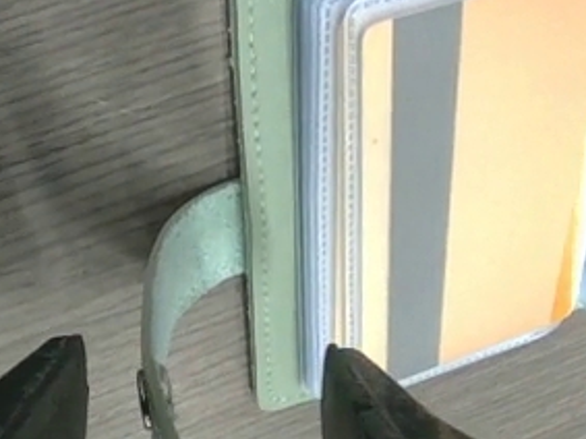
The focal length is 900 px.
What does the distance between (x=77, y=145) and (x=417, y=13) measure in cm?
5.9

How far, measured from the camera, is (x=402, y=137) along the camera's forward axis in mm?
158

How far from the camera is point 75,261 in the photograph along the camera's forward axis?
0.16 m

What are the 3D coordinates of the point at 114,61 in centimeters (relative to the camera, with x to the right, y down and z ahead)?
(-2.8, -2.5, 14.1)

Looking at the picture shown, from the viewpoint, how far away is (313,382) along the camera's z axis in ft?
0.64

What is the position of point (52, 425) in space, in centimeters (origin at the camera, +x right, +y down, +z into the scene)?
(-3.2, 2.7, 11.5)

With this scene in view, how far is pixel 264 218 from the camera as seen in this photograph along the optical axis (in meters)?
0.17

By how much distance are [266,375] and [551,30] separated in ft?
0.29

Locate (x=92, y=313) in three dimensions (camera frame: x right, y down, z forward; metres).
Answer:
(-0.039, 0.018, 0.168)

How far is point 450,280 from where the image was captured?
18.5 cm

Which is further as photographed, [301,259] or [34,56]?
[301,259]

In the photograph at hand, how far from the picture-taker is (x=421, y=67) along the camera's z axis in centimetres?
15.2

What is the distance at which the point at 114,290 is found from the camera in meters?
0.17

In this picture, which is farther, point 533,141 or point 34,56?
point 533,141

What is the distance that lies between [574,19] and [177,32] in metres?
0.07

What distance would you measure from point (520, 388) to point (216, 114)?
0.428 feet

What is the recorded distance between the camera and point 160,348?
164 mm

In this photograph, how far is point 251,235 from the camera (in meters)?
0.17

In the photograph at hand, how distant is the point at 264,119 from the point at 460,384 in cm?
10.7

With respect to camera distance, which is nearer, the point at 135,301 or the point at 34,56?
the point at 34,56

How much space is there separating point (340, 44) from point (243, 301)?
6.1 centimetres
